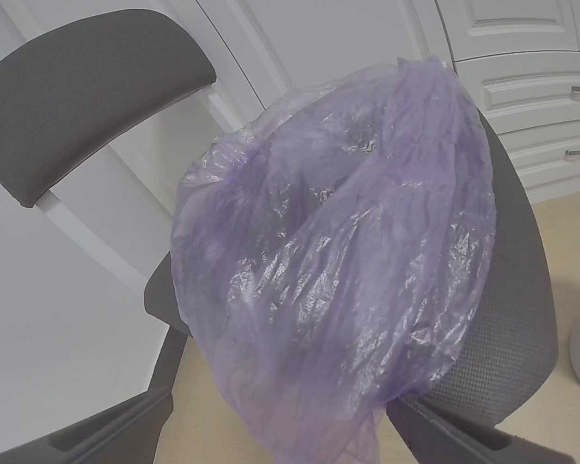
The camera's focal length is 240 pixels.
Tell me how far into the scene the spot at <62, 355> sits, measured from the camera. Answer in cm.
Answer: Around 40.1 cm.
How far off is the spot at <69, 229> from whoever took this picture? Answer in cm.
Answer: Around 22.7 cm.
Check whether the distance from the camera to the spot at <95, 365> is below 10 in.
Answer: No.
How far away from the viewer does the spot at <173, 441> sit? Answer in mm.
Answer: Around 483 mm.
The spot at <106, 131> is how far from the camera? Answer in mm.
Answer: Around 265 mm.
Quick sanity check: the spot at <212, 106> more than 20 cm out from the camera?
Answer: Yes.
